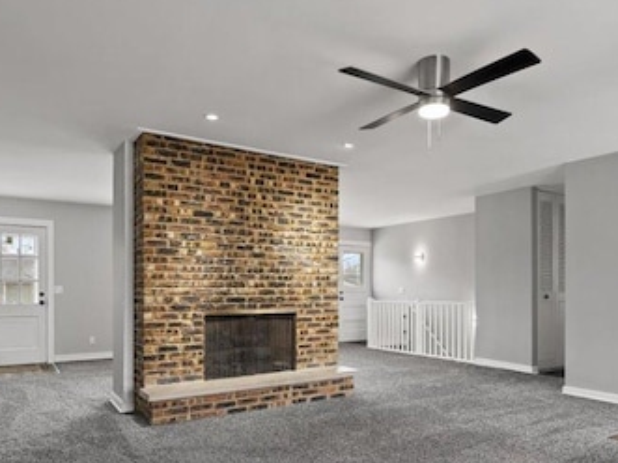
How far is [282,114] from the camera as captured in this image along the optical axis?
13.3ft

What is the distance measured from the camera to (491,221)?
7102mm

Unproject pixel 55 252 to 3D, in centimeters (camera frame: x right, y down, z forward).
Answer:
(-363, 35, 763)

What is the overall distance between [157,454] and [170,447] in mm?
166

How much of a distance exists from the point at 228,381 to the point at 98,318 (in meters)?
4.15

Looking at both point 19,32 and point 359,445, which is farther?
point 359,445

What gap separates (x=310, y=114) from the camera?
4.03m

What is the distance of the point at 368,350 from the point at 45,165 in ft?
18.5

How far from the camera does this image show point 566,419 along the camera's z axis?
160 inches

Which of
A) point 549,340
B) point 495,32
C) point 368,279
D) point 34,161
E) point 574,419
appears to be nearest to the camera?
point 495,32

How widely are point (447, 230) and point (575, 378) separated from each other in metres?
4.42

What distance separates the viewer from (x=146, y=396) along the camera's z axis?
4036 mm

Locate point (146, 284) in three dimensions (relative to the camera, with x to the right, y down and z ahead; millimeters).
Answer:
(-1348, 467, 4371)

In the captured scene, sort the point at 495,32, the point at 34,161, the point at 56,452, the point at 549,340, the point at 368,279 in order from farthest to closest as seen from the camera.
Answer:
the point at 368,279
the point at 549,340
the point at 34,161
the point at 56,452
the point at 495,32

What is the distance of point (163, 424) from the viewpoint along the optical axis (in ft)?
13.0

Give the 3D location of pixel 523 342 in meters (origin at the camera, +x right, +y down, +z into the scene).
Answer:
(2.78, 1.45, 6.44)

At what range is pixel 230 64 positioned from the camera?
3.23 metres

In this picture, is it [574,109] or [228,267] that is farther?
[228,267]

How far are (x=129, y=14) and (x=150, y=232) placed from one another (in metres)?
2.06

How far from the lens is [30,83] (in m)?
3.52

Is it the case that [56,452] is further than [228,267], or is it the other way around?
[228,267]

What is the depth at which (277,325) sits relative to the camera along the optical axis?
502 cm

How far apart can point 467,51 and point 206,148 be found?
255cm
